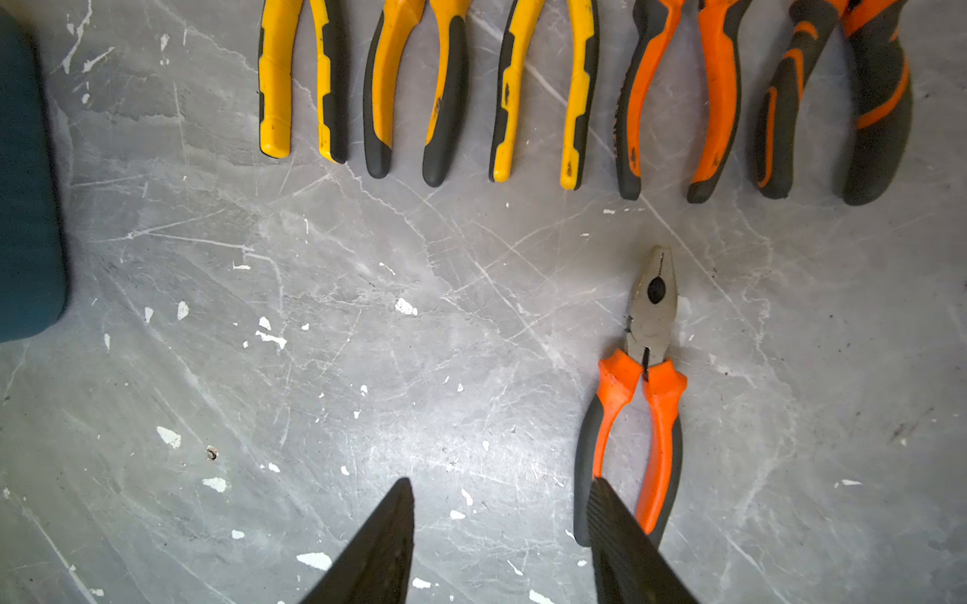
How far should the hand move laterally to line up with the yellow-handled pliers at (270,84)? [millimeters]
left: 135 mm
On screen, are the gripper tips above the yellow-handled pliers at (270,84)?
no
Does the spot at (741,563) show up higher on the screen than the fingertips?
no
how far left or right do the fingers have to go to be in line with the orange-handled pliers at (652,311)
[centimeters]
right: 8.1 cm
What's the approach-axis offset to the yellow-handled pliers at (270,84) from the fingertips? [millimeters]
~171 mm
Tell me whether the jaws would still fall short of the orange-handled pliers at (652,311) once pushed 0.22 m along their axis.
no
